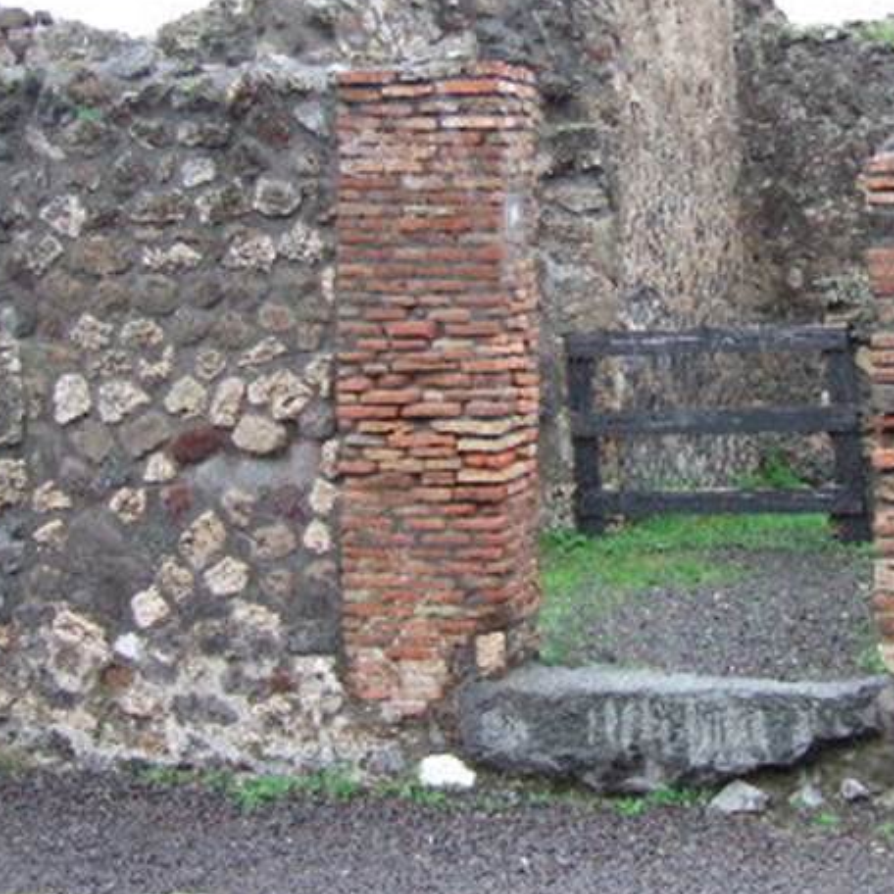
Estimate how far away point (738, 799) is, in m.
5.234
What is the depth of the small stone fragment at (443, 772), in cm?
542.6
